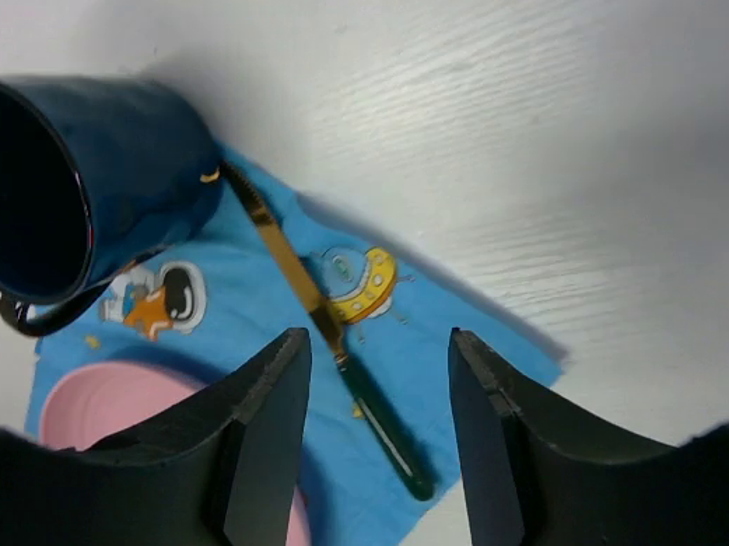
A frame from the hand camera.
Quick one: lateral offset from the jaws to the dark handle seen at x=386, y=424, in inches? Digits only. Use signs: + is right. +0.2
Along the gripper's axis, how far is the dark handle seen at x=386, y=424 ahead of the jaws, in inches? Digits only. 1.5
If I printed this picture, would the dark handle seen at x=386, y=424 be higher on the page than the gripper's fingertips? no
